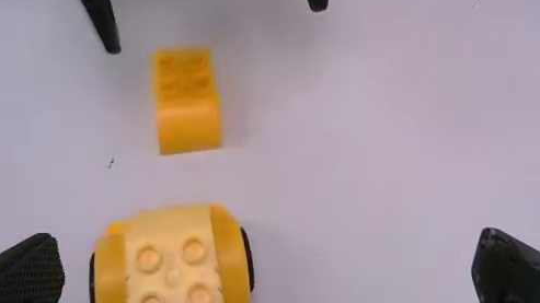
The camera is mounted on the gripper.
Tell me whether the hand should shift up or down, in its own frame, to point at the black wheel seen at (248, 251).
In the tool frame, pointing straight at the black wheel seen at (248, 251) requires the gripper to move down.

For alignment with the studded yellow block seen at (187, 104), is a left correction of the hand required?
Yes.

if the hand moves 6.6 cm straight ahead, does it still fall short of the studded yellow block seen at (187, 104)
Yes.

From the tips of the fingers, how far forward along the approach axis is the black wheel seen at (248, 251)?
Something like 5.9 cm.

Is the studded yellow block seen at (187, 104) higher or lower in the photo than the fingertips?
In the photo, the studded yellow block seen at (187, 104) appears higher than the fingertips.

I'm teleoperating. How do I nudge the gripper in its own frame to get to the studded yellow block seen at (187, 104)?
Shift 3.8 cm to the left, 2.2 cm down and 11.8 cm forward.

